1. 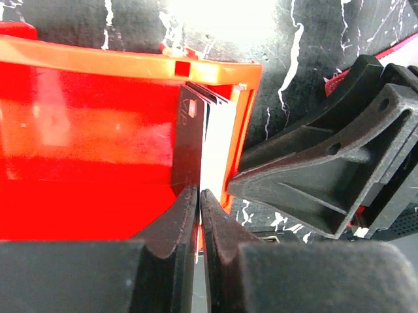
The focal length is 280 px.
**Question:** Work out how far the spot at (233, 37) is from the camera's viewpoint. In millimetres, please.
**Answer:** 198mm

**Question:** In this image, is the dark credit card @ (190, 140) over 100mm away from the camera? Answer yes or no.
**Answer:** Yes

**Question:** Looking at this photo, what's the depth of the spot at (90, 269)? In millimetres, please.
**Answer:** 31mm

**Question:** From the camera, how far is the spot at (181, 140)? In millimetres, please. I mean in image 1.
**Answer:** 200mm

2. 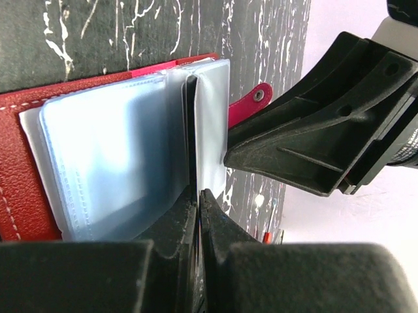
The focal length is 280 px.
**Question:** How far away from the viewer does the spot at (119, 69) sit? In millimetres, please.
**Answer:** 111mm

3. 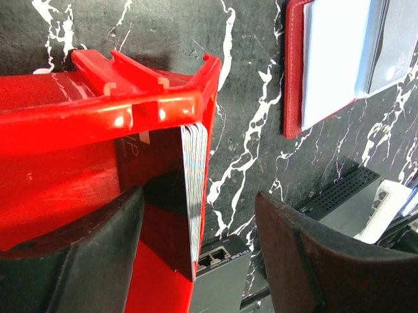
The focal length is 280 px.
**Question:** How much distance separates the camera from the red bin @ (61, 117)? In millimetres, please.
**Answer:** 62mm

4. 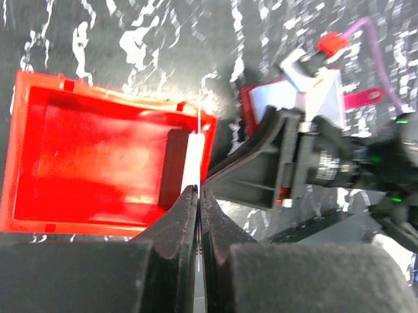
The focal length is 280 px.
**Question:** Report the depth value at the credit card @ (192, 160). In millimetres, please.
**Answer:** 280mm

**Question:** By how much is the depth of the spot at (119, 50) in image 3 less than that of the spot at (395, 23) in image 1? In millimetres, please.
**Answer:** 79mm

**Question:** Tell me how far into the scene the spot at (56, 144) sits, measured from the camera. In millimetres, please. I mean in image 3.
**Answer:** 64mm

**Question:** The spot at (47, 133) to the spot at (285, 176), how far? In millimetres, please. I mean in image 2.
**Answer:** 166mm

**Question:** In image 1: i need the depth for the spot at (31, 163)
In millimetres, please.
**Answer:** 206mm

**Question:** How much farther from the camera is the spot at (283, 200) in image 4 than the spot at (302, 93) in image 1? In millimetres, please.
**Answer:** 56mm

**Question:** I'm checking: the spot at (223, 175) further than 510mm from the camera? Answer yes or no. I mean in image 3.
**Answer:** No

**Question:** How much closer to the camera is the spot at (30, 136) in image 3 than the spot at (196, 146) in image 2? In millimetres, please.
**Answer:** 84mm

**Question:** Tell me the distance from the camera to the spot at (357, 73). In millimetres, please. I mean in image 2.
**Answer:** 196mm

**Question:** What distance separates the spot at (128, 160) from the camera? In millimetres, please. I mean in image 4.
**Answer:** 304mm

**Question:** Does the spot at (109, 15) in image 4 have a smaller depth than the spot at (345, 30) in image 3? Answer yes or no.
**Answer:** No

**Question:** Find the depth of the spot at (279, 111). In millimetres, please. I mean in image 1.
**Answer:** 229mm

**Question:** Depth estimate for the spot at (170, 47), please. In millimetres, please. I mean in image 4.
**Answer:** 310mm

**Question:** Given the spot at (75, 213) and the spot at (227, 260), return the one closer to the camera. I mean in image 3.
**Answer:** The spot at (75, 213)

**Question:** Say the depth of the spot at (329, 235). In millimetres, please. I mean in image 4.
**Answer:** 394mm

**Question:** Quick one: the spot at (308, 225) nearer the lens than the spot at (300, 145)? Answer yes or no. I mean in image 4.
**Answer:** No

